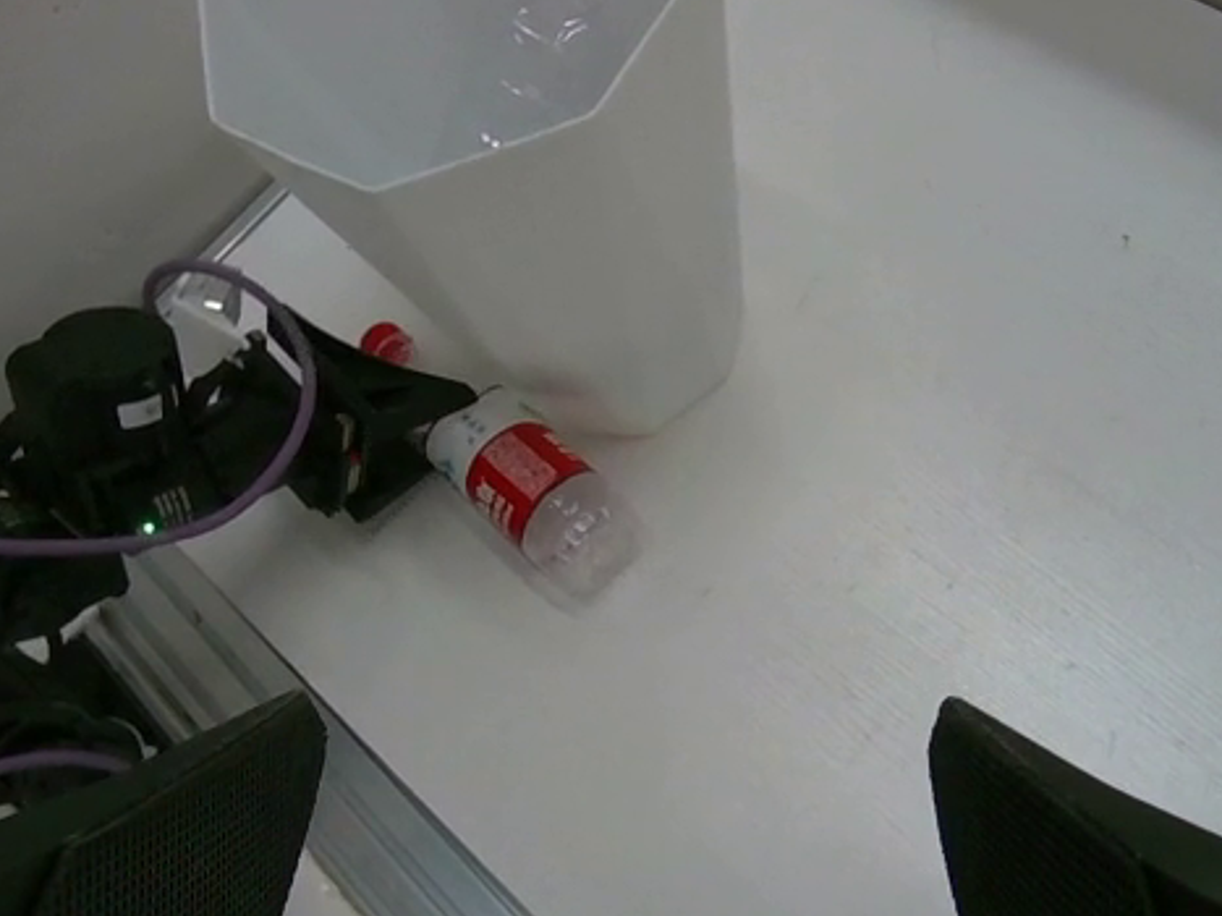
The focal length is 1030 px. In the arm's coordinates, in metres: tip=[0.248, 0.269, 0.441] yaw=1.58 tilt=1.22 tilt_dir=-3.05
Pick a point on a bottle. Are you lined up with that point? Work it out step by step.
Bottle: pixel (535, 488)
Spot straight below the gripper: (827, 876)
Offset right in the image ~ -0.149 m
Offset up in the image ~ 0.207 m
Image right, in the arm's axes = (cos(yaw), sin(yaw)) = (cos(1.58), sin(1.58)) = (-0.009, 1.000)
Image up, in the arm's axes = (-sin(yaw), cos(yaw)) = (-1.000, -0.009)
Move = offset right * image right + offset up * image up = -0.149 * (-0.009, 1.000) + 0.207 * (-1.000, -0.009) = (-0.206, -0.151) m
Goal = tip + move = (0.248, 0.269) + (-0.206, -0.151) = (0.042, 0.118) m
Distance to move = sqrt((-0.206)**2 + (-0.151)**2) = 0.255 m
Lined up (within 0.02 m)? 0.255 >= 0.02, so no
